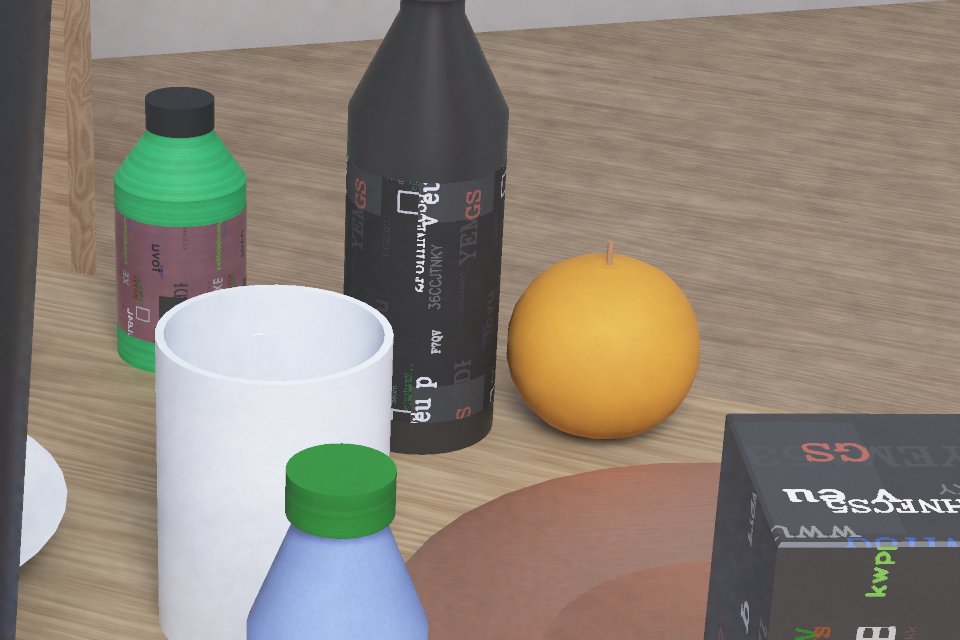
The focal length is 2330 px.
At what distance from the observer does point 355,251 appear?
0.96 metres

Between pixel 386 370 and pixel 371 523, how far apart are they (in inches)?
7.40

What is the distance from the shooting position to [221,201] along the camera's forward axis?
1010 millimetres

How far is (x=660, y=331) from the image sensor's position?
3.151 ft

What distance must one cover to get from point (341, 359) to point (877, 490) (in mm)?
388

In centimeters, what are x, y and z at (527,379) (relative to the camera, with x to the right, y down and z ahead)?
(2.0, 2.5, 97.3)

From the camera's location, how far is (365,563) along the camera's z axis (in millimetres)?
626

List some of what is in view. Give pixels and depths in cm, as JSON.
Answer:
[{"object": "bottle", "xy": [175, 218], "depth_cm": 100.5}]

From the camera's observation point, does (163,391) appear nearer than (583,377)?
Yes

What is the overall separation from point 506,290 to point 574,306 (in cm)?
214.2

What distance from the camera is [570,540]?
2.943 ft

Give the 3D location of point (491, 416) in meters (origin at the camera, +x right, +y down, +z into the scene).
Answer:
(0.005, 0.041, 0.999)

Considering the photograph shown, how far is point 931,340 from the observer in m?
3.02

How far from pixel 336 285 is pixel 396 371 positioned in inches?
84.08

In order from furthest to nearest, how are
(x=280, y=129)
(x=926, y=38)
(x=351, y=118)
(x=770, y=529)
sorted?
(x=926, y=38) > (x=280, y=129) > (x=351, y=118) > (x=770, y=529)

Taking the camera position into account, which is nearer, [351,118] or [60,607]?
[60,607]

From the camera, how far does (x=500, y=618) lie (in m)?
0.85

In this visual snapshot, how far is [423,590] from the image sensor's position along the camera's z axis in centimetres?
84.9
